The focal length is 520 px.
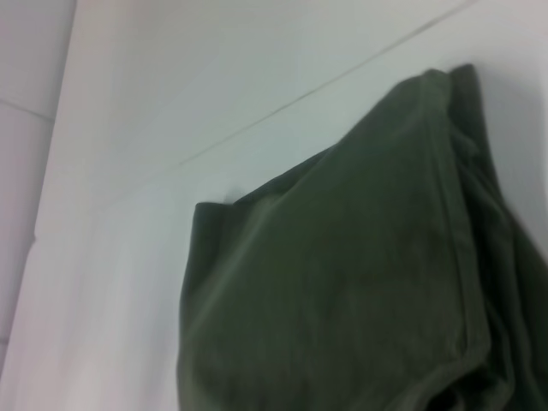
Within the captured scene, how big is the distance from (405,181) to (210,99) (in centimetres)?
30.5

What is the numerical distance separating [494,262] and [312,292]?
9.1cm

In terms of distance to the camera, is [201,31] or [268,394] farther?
[201,31]

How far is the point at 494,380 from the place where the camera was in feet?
0.729

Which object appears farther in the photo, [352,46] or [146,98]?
[146,98]

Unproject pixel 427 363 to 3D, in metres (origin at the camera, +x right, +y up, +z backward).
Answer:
(0.066, -0.070, -0.233)

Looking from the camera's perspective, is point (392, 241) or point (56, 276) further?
point (56, 276)

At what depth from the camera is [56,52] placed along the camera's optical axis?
939 millimetres

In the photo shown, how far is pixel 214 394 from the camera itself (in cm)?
30.5

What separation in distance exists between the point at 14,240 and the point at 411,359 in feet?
2.469

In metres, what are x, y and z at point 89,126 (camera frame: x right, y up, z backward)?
(-0.276, 0.118, -0.760)

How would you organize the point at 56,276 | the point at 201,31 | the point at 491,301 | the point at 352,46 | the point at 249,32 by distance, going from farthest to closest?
1. the point at 56,276
2. the point at 201,31
3. the point at 249,32
4. the point at 352,46
5. the point at 491,301

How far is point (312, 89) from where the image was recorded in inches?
16.09

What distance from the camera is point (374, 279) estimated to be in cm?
25.9

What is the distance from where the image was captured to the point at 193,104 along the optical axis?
21.48 inches

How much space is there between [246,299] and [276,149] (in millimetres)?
154

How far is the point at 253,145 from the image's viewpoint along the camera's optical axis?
1.464 feet

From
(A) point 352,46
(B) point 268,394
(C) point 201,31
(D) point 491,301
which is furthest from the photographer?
(C) point 201,31

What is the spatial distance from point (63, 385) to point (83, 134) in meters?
0.362

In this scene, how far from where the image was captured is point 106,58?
783 mm

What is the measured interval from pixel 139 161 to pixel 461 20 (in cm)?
39.6

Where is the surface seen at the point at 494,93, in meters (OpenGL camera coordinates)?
(0.120, 0.063, -0.292)

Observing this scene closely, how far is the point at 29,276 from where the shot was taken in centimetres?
77.7
